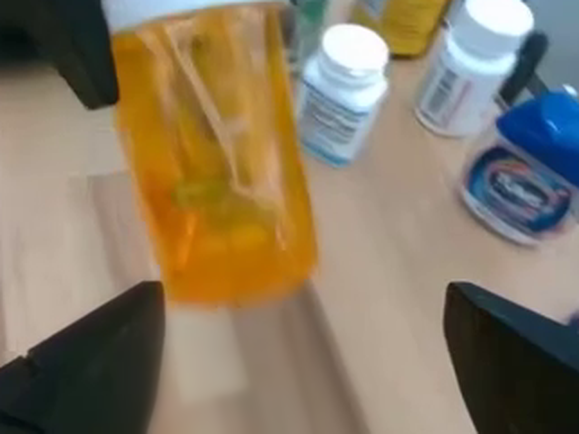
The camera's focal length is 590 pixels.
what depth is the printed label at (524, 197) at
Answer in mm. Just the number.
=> 347
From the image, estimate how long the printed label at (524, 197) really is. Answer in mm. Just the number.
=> 61
